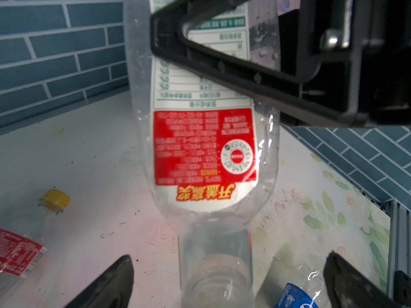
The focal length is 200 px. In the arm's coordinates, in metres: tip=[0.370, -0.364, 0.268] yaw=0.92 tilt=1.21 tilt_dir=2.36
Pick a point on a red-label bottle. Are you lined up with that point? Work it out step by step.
Red-label bottle: at (203, 145)
Where the gripper would land if it went straight down: (168, 303)
Offset right in the picture ≈ -0.023 m (measured parallel to the ground, though from here the point appears right of the landing spot)
Offset up in the picture ≈ 0.037 m
Picture right, in the arm's axes = (cos(yaw), sin(yaw)) = (cos(0.92), sin(0.92)) = (0.606, 0.796)
Picture up, in the arm's axes = (-sin(yaw), cos(yaw)) = (-0.796, 0.606)
Move = offset right × picture right + offset up × picture up = -0.023 × (0.606, 0.796) + 0.037 × (-0.796, 0.606) = (-0.043, 0.004) m
New position = tip + move = (0.370, -0.364) + (-0.043, 0.004) = (0.327, -0.360) m
Distance to move = √((-0.043)² + 0.004²) = 0.043 m
Lined up (within 0.02 m)? 0.043 ≥ 0.02, so no
